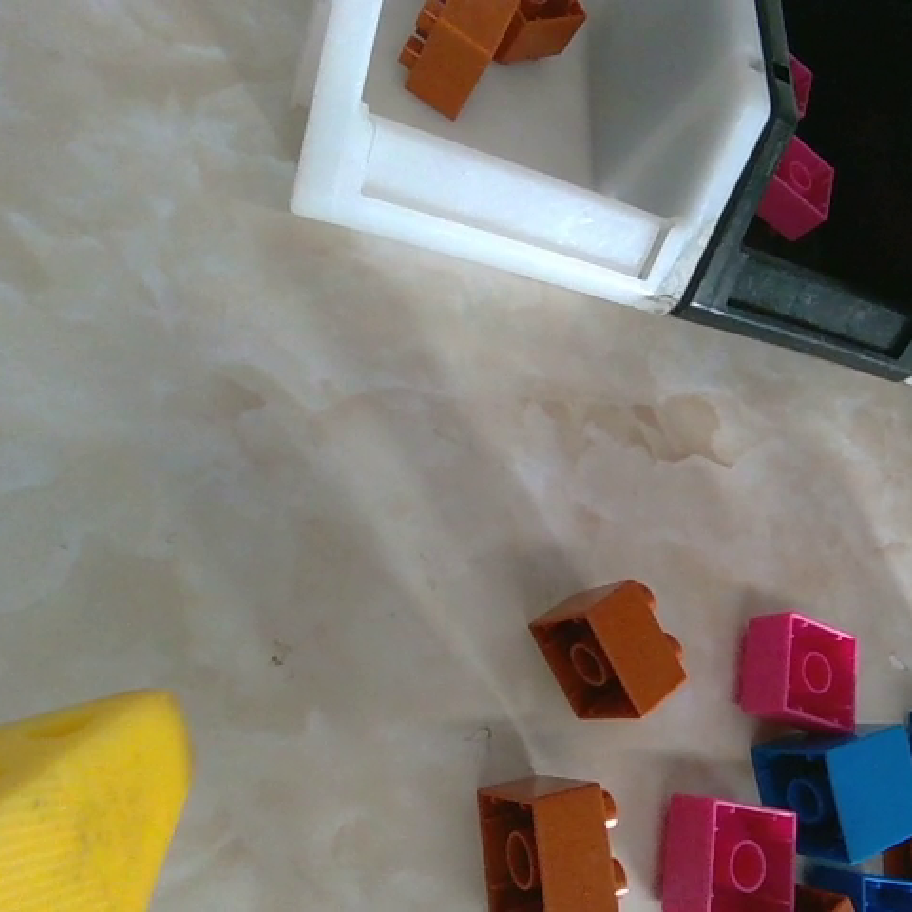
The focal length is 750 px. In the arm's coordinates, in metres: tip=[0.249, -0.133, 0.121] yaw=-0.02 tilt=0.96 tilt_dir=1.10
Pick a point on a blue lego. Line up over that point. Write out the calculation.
Blue lego: pixel (854, 793)
Where the gripper would land: (322, 740)
Error right in the picture ≈ 0.148 m
Error up in the picture ≈ -0.012 m
Picture right, in the arm's axes = (cos(yaw), sin(yaw)) = (cos(-0.02), sin(-0.02)) = (1.000, -0.020)
Picture up, in the arm's axes = (-sin(yaw), cos(yaw)) = (0.020, 1.000)
Move = error right * picture right + error up * picture up = 0.148 * (1.000, -0.020) + (-0.012) * (0.020, 1.000) = (0.148, -0.015) m
Goal = tip + move = (0.249, -0.133) + (0.148, -0.015) = (0.397, -0.148) m
Distance to move = sqrt(0.148^2 + (-0.015)^2) = 0.149 m
Lined up to begin with (within 0.02 m)? 0.149 >= 0.02, so no
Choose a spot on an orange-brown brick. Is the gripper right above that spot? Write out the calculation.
Orange-brown brick: pixel (540, 33)
Where the gripper would land: (322, 740)
Error right in the picture ≈ 0.040 m
Error up in the picture ≈ 0.236 m
Picture right, in the arm's axes = (cos(yaw), sin(yaw)) = (cos(-0.02), sin(-0.02)) = (1.000, -0.020)
Picture up, in the arm's axes = (-sin(yaw), cos(yaw)) = (0.020, 1.000)
Move = error right * picture right + error up * picture up = 0.040 * (1.000, -0.020) + 0.236 * (0.020, 1.000) = (0.045, 0.235) m
Goal = tip + move = (0.249, -0.133) + (0.045, 0.235) = (0.294, 0.102) m
Distance to move = sqrt(0.045^2 + 0.235^2) = 0.239 m
Lined up (within 0.02 m)? 0.239 >= 0.02, so no
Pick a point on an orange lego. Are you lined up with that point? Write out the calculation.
Orange lego: pixel (608, 650)
Where the gripper would land: (322, 740)
Error right in the picture ≈ 0.062 m
Error up in the picture ≈ 0.023 m
Picture right, in the arm's axes = (cos(yaw), sin(yaw)) = (cos(-0.02), sin(-0.02)) = (1.000, -0.020)
Picture up, in the arm's axes = (-sin(yaw), cos(yaw)) = (0.020, 1.000)
Move = error right * picture right + error up * picture up = 0.062 * (1.000, -0.020) + 0.023 * (0.020, 1.000) = (0.062, 0.022) m
Goal = tip + move = (0.249, -0.133) + (0.062, 0.022) = (0.311, -0.111) m
Distance to move = sqrt(0.062^2 + 0.022^2) = 0.066 m
Lined up (within 0.02 m)? 0.066 >= 0.02, so no
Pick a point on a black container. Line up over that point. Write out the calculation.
Black container: pixel (865, 293)
Where the gripper would land: (322, 740)
Error right in the picture ≈ 0.167 m
Error up in the picture ≈ 0.157 m
Picture right, in the arm's axes = (cos(yaw), sin(yaw)) = (cos(-0.02), sin(-0.02)) = (1.000, -0.020)
Picture up, in the arm's axes = (-sin(yaw), cos(yaw)) = (0.020, 1.000)
Move = error right * picture right + error up * picture up = 0.167 * (1.000, -0.020) + 0.157 * (0.020, 1.000) = (0.170, 0.154) m
Goal = tip + move = (0.249, -0.133) + (0.170, 0.154) = (0.419, 0.021) m
Distance to move = sqrt(0.170^2 + 0.154^2) = 0.229 m
Lined up to begin with (within 0.02 m)? 0.229 >= 0.02, so no
